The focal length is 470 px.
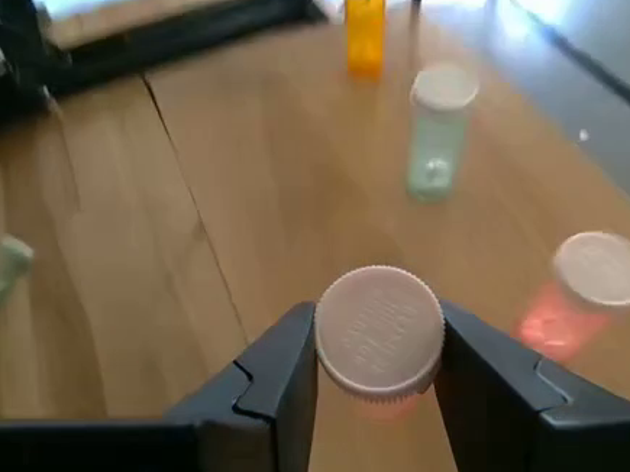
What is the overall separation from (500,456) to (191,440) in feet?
0.176

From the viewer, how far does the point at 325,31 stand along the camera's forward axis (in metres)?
0.322

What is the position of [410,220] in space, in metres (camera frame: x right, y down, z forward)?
(0.047, -0.007, 0.229)

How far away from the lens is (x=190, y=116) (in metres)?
0.285

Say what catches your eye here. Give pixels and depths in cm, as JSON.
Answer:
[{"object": "salmon-red bottle", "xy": [378, 338], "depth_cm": 9.0}]

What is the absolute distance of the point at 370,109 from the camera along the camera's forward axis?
0.275 meters

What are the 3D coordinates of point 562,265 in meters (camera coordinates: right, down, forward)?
(0.077, 0.009, 0.142)

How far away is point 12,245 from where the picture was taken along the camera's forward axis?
40.4 cm

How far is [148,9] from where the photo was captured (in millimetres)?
629

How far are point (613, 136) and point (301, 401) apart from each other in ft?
5.972

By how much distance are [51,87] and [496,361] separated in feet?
1.912

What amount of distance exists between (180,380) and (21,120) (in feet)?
1.203

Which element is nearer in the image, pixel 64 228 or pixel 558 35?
pixel 64 228

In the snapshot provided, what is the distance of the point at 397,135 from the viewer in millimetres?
262

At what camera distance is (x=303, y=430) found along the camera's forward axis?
7.9cm

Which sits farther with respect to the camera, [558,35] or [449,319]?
[558,35]

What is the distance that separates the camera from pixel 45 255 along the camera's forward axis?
1.375 feet

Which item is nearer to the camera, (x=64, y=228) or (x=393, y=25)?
(x=393, y=25)
